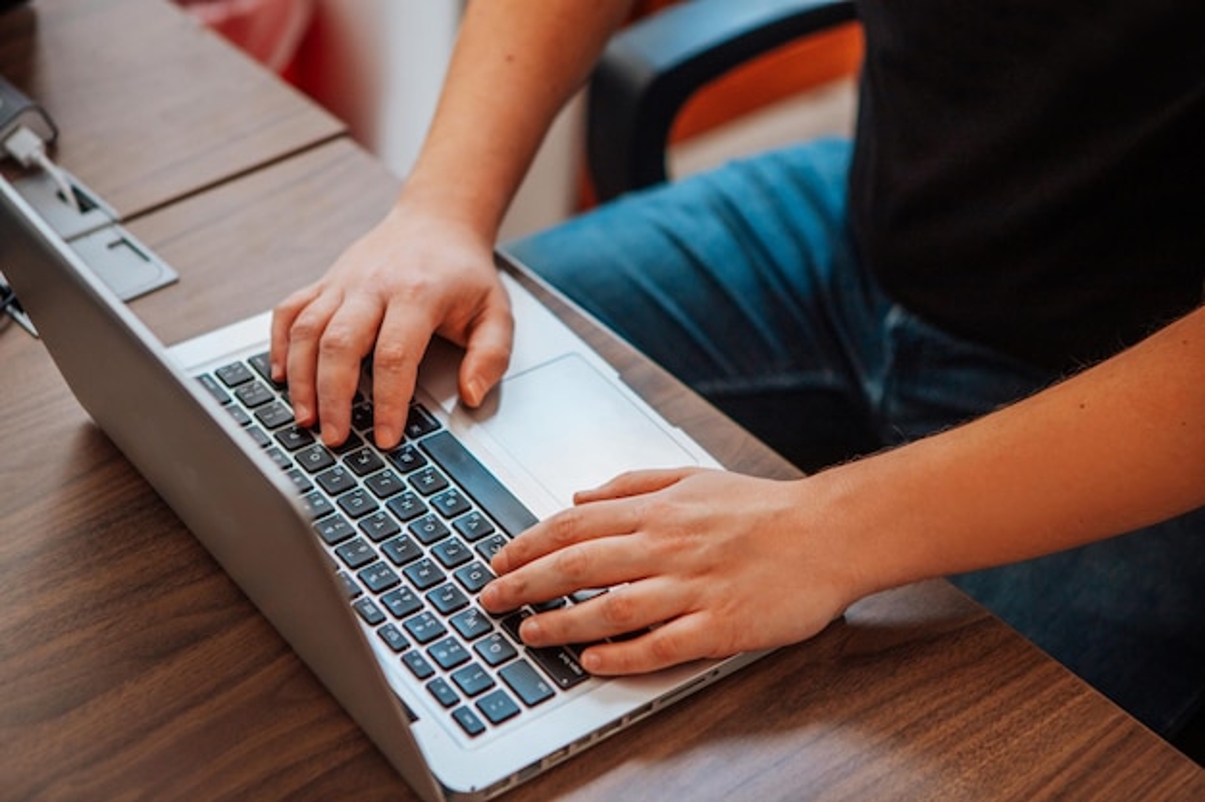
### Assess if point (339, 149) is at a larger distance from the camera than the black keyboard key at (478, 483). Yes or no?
Yes.

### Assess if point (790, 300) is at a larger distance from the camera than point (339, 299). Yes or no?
Yes.

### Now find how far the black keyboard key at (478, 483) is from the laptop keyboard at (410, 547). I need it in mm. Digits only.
56

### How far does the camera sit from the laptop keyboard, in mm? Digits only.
1051

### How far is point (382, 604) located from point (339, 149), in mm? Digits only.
396

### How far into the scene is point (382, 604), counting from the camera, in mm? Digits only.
1022

